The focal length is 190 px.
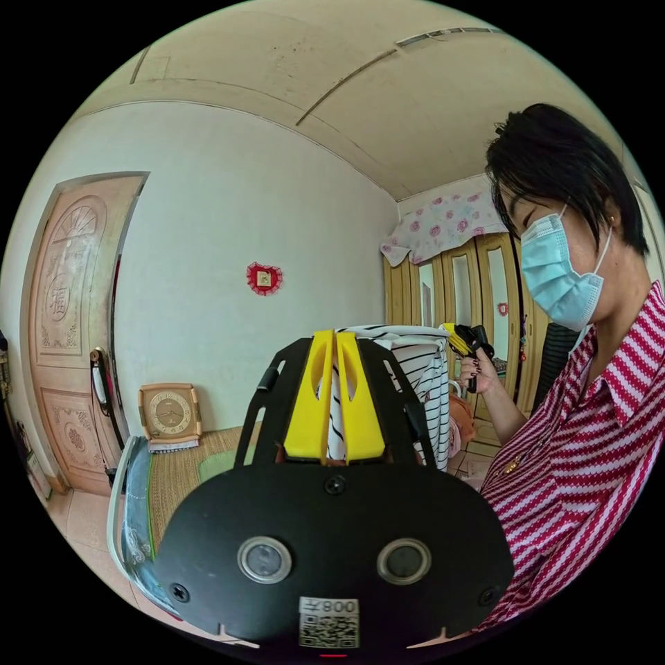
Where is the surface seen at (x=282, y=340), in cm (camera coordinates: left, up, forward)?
(49.2, -1.0, 171.0)

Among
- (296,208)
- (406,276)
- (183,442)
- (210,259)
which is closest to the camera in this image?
(183,442)

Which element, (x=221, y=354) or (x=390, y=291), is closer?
(x=221, y=354)

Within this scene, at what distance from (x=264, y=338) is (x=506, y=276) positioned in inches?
99.72

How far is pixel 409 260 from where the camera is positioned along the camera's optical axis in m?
2.475

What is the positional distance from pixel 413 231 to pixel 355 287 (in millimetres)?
1255

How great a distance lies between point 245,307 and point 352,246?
1579 mm

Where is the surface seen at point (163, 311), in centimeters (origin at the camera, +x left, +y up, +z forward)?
(122.3, 19.6, 103.3)

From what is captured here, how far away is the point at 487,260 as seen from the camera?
1761 mm

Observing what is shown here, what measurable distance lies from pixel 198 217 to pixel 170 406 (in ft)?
4.728

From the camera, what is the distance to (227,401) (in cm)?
133.4

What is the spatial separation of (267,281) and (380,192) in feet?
8.922

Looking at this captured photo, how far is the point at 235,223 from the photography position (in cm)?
137.5

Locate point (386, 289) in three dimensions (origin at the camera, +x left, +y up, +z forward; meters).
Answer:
(-0.754, 0.757, 2.874)

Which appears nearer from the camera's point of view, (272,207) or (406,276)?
(272,207)

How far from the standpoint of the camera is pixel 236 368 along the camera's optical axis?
1.406 m

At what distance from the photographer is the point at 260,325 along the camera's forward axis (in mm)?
1571

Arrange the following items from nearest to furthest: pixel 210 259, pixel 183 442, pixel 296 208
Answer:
pixel 183 442 < pixel 210 259 < pixel 296 208

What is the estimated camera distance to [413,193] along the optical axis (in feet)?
9.162

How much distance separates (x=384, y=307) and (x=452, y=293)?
1.029m

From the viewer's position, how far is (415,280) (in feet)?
8.148

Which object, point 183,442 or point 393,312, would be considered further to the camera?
point 393,312

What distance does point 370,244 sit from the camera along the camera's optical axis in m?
2.594
